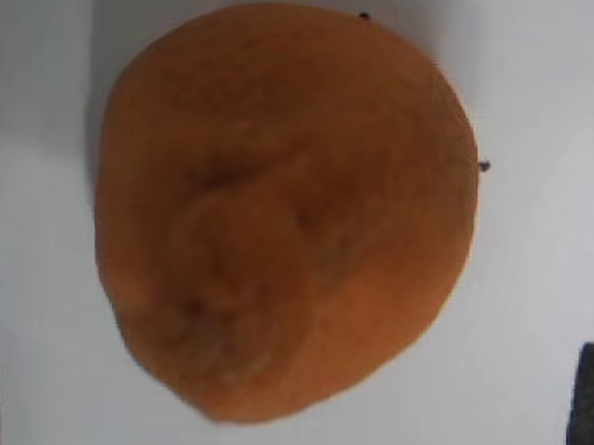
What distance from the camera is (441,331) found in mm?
190

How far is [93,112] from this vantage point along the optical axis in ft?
0.600

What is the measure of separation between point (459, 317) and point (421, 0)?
7.3 cm

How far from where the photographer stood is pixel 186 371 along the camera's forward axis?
0.382 ft

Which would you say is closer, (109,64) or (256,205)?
(256,205)

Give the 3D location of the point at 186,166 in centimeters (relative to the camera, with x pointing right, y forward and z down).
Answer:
(-1.7, 12.2, -0.9)

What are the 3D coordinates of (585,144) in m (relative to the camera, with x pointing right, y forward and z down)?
(0.063, 0.174, -0.017)

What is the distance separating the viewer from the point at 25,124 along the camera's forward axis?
0.609 ft

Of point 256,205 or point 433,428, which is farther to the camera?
point 433,428

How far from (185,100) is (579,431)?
0.080m

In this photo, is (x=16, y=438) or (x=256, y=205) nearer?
(x=256, y=205)

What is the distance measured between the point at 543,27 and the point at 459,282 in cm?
6.0

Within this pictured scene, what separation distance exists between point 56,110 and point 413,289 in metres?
0.095

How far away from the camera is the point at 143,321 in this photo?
12.1 cm

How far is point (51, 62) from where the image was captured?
0.181 metres

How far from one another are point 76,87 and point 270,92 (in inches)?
2.83

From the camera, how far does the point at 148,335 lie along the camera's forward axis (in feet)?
0.394

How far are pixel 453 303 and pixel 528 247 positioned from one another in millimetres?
21

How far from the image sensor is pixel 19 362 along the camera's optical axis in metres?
0.204

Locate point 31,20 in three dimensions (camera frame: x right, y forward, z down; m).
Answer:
(-0.060, 0.178, -0.046)

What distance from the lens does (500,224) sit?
7.14 inches
